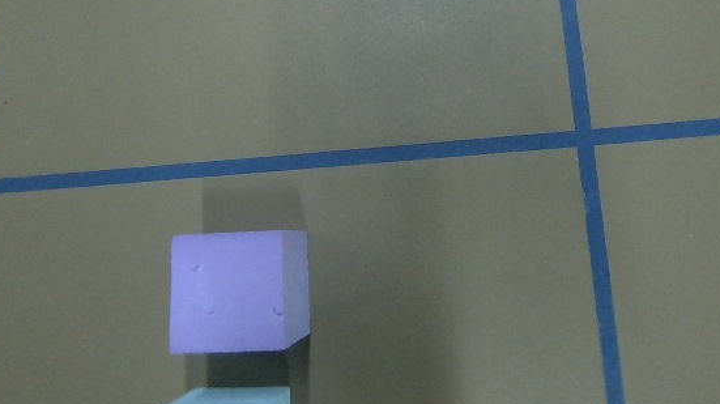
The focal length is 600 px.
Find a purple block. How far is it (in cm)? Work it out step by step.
Pixel: (241, 283)
Edge pixels: (171, 293), (307, 290)
Size in the image = √((307 - 171)² + (293 - 290)²) = 136 px
Physical size ≈ 7.6 cm
Depth = focal length × physical size / size in the image = 600 × 7.6 / 136 = 33.5 cm
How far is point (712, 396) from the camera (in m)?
0.336
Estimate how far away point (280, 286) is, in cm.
31.2
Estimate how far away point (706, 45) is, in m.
0.371
